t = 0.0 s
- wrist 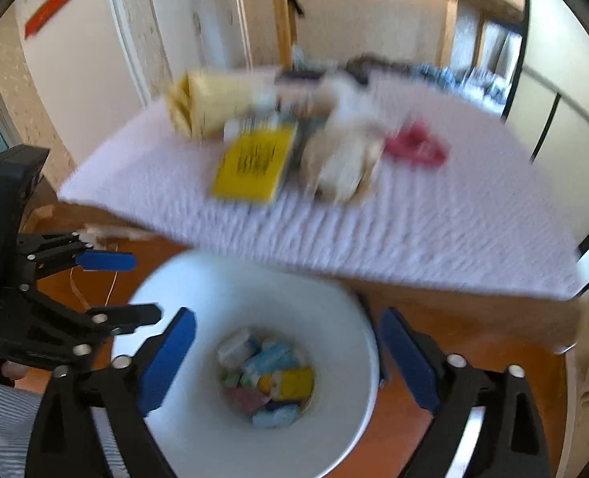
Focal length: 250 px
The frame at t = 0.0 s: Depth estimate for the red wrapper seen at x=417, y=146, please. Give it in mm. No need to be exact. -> I'd estimate 196 millimetres.
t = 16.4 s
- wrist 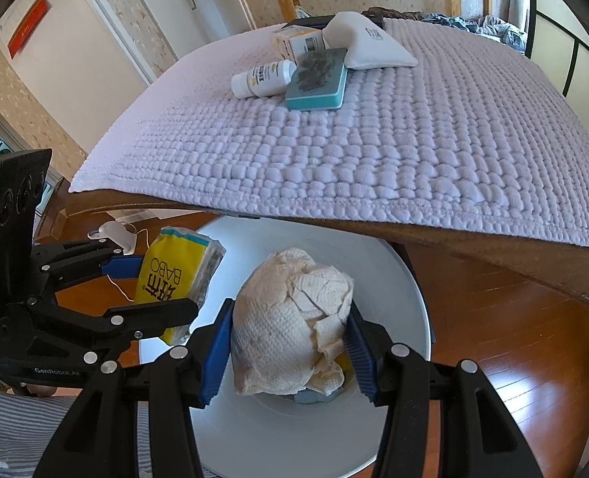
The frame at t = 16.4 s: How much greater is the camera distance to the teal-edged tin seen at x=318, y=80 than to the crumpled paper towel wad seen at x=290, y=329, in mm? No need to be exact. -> The teal-edged tin seen at x=318, y=80 is farther by 80 millimetres.
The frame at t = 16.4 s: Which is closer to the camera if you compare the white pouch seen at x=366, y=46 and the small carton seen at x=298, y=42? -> The white pouch is the nearer one.
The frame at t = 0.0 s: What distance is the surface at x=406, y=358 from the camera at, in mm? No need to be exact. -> Roughly 84 millimetres.
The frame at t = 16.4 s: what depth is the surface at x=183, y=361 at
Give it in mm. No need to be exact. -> That's 68 millimetres.
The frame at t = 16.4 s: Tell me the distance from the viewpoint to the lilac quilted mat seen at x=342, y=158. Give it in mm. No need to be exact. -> About 152 millimetres from the camera.
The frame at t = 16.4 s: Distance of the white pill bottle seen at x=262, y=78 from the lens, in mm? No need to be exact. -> It's 186 millimetres away.
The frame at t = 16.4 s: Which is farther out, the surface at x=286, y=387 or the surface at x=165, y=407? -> The more distant is the surface at x=286, y=387.
